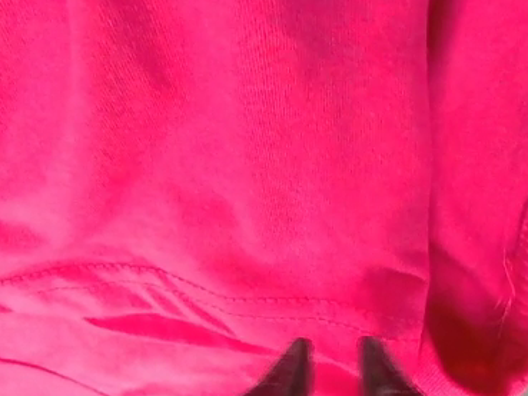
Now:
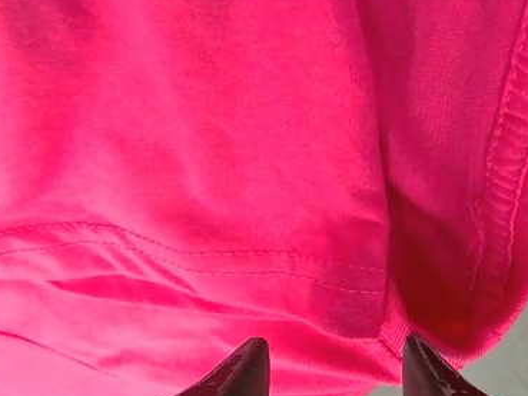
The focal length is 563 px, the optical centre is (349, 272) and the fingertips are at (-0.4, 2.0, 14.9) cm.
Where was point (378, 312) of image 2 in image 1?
[413, 360]
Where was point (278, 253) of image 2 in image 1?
[318, 301]
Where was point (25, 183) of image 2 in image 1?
[81, 230]
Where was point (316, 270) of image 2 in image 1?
[356, 319]
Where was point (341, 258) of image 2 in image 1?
[381, 309]
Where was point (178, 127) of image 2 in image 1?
[239, 187]
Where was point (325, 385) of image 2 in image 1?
out of view
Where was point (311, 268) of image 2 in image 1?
[350, 316]
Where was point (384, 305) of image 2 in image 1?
[419, 353]
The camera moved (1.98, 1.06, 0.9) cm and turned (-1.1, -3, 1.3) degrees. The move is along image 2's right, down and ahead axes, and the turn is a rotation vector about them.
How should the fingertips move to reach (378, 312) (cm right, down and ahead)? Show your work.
Match in image 1: (413, 360)
Lens distortion: small
Without the rotation = (413, 360) rotated by (1.1, 3, -1.3) degrees = (445, 348)
Disparity in x = 445 − 378 = 67 px
Pixels from centre = 445 − 349 = 96 px
Depth = (focal length × move right − pixels from centre × move ahead) / disparity = (563 × 1.98 − 96 × 0.9) / 67 = (1114.74 − 86.4) / 67 = 1028.34 / 67 = 15.3 cm
Right of the camera = (x − centre x) × depth / focal length = (378 − 349) × 15.3 / 563 = 0.8 cm
Down from the camera = (y − centre y) × depth / focal length = (312 − 272) × 15.3 / 563 = 1.1 cm
Offset = (right, down, depth) − fingertips = (0.8, 1.1, 15.3) − (-0.4, 2.0, 14.9) = (1.2, -0.9, 0.4) cm
Between the fingers? maybe
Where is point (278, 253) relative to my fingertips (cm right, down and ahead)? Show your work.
Match in image 1: (318, 301)
Lens distortion: small
Without the rotation = (318, 301) rotated by (1.1, 3, -1.3) degrees = (348, 290)
Disparity in x = 348 − 278 = 70 px
Pixels from centre = 348 − 349 = -1 px
Depth = (focal length × move right − pixels from centre × move ahead) / disparity = (563 × 1.98 − (-1) × 0.9) / 70 = (1114.74 − (-0.9)) / 70 = 1115.64 / 70 = 15.9 cm
Right of the camera = (x − centre x) × depth / focal length = (278 − 349) × 15.9 / 563 = -2.0 cm
Down from the camera = (y − centre y) × depth / focal length = (253 − 272) × 15.9 / 563 = -0.5 cm
Offset = (right, down, depth) − fingertips = (-2.0, -0.5, 15.9) − (-0.4, 2.0, 14.9) = (-1.6, -2.5, 1.0) cm
Between the fingers? no
